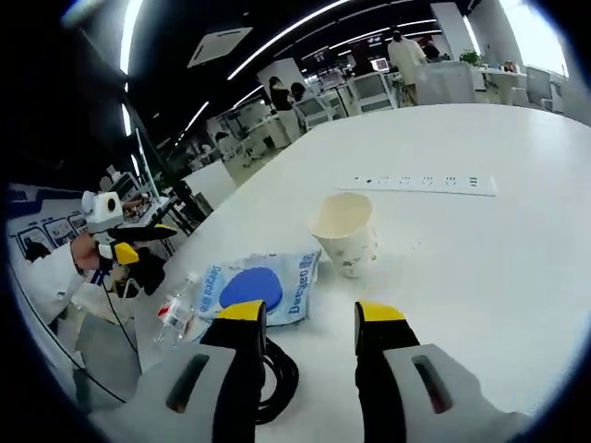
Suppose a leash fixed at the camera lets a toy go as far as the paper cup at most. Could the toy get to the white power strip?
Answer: no
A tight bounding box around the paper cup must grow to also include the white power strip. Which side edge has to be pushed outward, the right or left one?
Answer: right
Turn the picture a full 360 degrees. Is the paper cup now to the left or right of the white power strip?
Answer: left
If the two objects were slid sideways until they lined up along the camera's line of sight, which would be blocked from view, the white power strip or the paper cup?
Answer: the white power strip
